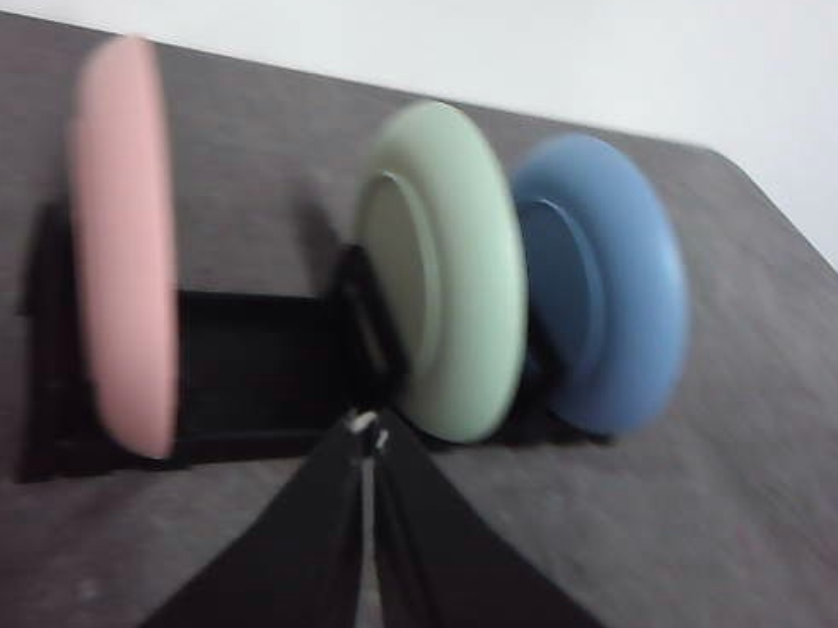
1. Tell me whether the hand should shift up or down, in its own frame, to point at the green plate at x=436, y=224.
Down.
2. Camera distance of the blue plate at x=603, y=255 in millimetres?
Approx. 430mm.
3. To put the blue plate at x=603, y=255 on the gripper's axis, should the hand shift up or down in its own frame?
Down.
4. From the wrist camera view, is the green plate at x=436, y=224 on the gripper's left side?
No.
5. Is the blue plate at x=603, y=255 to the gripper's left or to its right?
Right.
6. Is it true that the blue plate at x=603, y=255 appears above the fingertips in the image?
Yes.
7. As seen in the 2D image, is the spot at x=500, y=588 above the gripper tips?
No.
